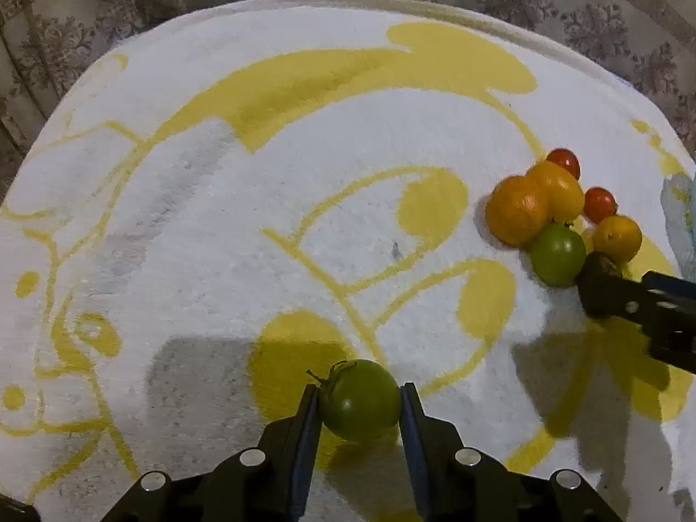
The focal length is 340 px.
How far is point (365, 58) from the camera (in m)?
0.215
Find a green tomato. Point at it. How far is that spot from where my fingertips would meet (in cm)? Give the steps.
Where the fingertips would meet: pixel (359, 395), depth ≈ 13.1 cm
Green tomato: pixel (360, 406), depth ≈ 10.8 cm
Forward = object depth − fingertip depth = 10.8 − 13.1 = -2.3 cm
Right of the fingertips ≈ 0.0 cm
Down from the fingertips ≈ -0.2 cm
Straight-line distance = √(forward² + right² + down²) = √((-2.3)² + 0.0² + (-0.2)²) = 2.3 cm
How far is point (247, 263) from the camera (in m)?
0.158
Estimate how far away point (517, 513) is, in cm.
5.9
